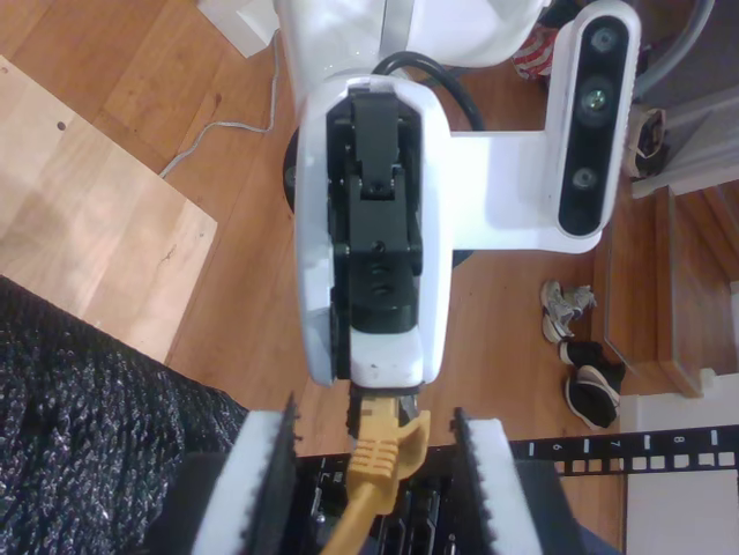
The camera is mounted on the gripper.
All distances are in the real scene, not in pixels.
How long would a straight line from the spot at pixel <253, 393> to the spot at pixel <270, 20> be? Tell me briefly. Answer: Roughly 3ft.
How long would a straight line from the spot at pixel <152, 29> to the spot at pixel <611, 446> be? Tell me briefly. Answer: Roughly 5ft.
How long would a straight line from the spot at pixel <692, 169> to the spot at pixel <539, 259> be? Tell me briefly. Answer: Roughly 4ft.
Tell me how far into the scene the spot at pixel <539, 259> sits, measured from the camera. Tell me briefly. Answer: Roughly 9ft from the viewpoint.
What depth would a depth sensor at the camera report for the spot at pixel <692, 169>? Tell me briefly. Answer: Estimated at 11ft.
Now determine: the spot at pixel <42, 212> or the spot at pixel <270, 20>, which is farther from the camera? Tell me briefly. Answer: The spot at pixel <270, 20> is further.
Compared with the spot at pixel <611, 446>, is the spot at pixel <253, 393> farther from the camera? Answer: Yes
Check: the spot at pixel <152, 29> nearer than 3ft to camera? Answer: No
